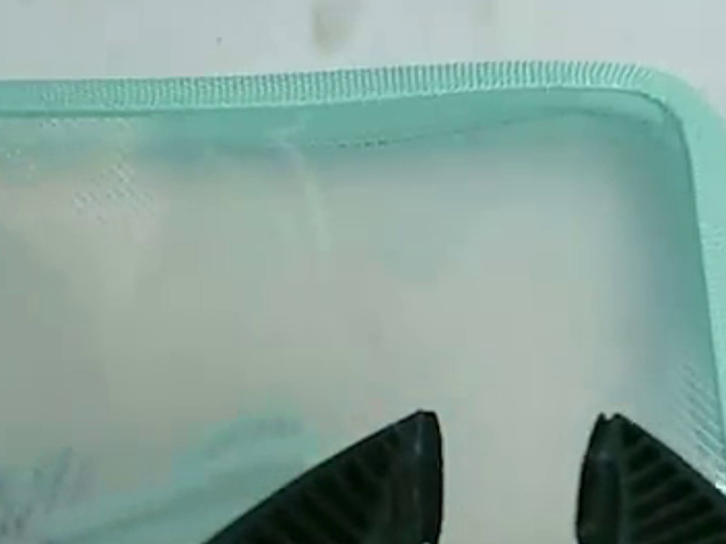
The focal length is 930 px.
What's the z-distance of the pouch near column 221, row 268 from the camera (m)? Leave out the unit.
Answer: 0.21
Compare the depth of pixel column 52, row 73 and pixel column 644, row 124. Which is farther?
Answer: pixel column 52, row 73
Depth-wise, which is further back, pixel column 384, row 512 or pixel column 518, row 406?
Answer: pixel column 518, row 406
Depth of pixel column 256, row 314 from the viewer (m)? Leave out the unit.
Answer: 0.20
